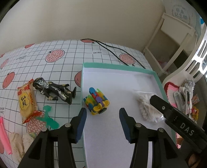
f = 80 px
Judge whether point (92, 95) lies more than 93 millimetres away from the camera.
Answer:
Yes.
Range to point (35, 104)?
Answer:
Roughly 119 millimetres from the viewpoint.
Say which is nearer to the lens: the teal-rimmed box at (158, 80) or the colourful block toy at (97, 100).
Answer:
The colourful block toy, it seems.
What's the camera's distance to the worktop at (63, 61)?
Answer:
About 216 millimetres from the camera.
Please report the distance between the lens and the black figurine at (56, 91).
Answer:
Roughly 133 millimetres from the viewpoint.
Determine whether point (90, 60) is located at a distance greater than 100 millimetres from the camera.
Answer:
Yes.
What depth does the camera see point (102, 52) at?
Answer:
About 281 millimetres.
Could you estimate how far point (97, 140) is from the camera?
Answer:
Estimated at 125 millimetres.
